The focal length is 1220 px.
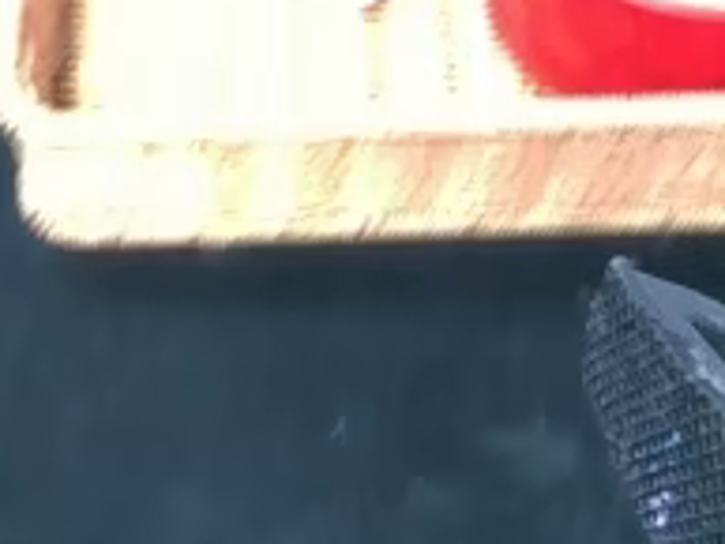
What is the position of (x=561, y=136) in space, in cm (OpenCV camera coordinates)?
(5.8, -4.1, 40.8)

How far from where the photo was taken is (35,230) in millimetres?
445

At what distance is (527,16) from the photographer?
0.451 meters

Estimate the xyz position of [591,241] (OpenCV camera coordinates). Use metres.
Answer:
(0.075, -0.009, 0.454)

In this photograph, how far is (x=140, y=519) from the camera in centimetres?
38.7

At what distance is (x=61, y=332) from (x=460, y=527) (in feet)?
0.492

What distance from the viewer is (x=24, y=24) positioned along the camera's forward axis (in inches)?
16.52

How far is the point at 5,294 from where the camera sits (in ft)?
1.411

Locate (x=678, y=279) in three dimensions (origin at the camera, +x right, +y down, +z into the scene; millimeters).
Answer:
(101, 4, 450)

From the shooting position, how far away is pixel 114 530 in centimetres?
38.4

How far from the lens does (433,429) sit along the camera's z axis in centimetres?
41.2

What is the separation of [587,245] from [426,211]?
57 millimetres

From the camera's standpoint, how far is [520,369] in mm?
426

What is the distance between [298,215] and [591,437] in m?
0.120

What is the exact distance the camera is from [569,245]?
17.81 inches
